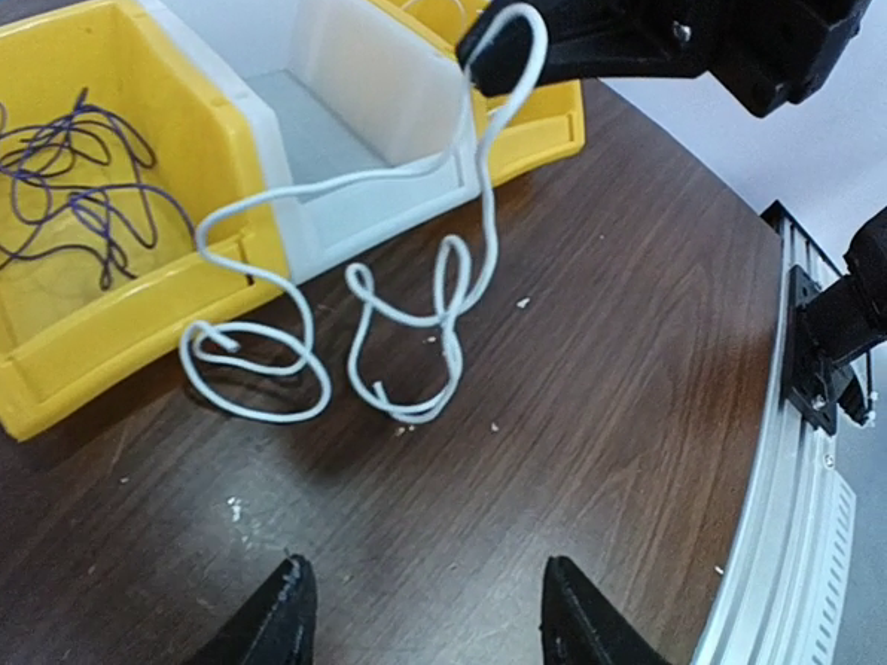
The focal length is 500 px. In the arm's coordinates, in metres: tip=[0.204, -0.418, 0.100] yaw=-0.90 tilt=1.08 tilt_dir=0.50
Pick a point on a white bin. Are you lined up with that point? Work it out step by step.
White bin: at (343, 92)
Where the gripper would land, going straight down: (351, 604)
Error right in the picture ~ -0.039 m
Error up in the picture ~ 0.267 m
Picture right, in the arm's axes = (cos(yaw), sin(yaw)) = (cos(-0.90), sin(-0.90)) = (0.622, -0.783)
Picture up, in the arm's axes = (-sin(yaw), cos(yaw)) = (0.783, 0.622)
Move = error right * picture right + error up * picture up = -0.039 * (0.622, -0.783) + 0.267 * (0.783, 0.622) = (0.185, 0.197) m
Target = tip + move = (0.204, -0.418) + (0.185, 0.197) = (0.389, -0.221) m
Distance to move = sqrt(0.185**2 + 0.197**2) = 0.270 m
Lined up (within 0.02 m)? 0.270 >= 0.02, so no
